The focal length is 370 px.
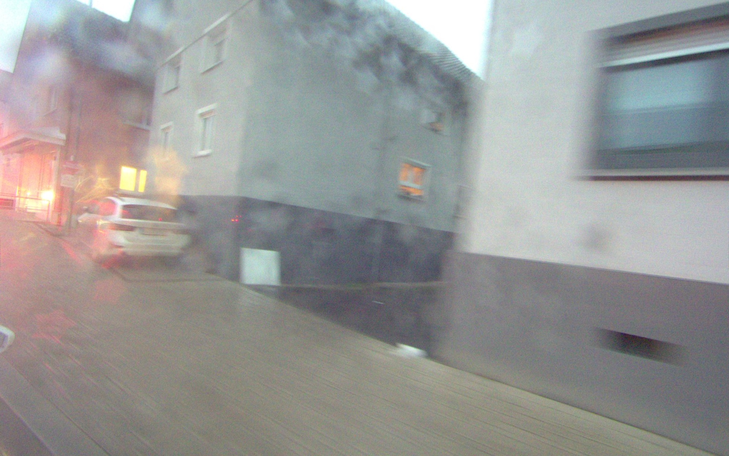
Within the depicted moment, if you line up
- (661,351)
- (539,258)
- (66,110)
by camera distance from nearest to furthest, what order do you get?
(661,351) → (539,258) → (66,110)

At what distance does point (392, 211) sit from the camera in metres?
12.2

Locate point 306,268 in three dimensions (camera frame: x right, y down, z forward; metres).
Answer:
(-1.55, 0.76, 9.78)

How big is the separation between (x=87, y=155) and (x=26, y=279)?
13.1 metres

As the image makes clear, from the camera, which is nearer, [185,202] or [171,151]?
[185,202]

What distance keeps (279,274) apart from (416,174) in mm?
6527

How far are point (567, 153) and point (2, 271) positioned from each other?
8.89 m

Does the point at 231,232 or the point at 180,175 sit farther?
the point at 180,175

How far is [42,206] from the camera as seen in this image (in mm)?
17638

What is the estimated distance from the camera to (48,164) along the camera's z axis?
18017mm

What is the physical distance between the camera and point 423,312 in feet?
25.6

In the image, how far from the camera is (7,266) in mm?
6931

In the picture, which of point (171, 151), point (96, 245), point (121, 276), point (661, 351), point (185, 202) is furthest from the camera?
point (171, 151)

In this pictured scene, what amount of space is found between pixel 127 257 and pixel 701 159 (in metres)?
9.13

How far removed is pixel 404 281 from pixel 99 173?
584 inches

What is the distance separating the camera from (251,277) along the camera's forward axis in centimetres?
848

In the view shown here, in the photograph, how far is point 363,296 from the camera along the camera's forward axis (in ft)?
32.9

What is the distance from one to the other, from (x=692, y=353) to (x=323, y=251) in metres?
8.09

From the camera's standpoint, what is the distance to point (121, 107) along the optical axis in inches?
689

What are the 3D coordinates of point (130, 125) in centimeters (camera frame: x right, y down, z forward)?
(-1126, -514, 1785)

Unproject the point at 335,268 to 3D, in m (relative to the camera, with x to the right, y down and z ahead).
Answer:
(-0.87, 0.83, 10.46)

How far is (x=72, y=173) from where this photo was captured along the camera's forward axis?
12.5 m

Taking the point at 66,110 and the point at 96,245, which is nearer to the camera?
the point at 96,245
